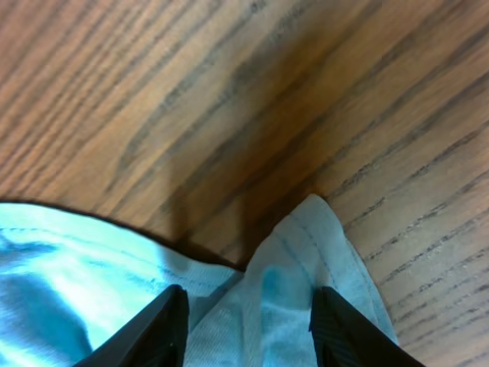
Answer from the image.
> How far left/right must the TCP travel to sit in line with the cloth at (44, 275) (millimeters)?
70 to the left
> In gripper-forward terms, how far away is the cloth from the tips (millimeters)?
17
